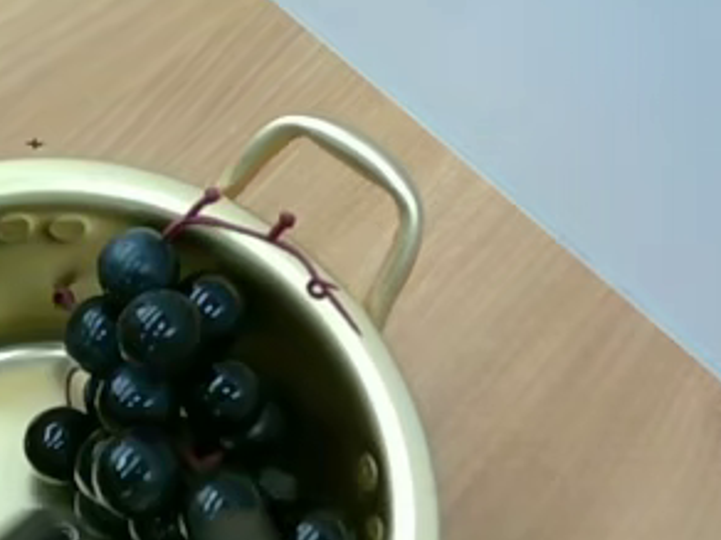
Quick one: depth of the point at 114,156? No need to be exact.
Approximately 32 centimetres.
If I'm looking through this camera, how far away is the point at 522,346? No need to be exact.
It's roughly 33 centimetres from the lens.
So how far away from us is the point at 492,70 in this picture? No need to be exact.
33 centimetres or so.
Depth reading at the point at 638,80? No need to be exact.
It's roughly 30 centimetres from the lens.
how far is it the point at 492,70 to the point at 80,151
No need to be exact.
Close to 14 centimetres.
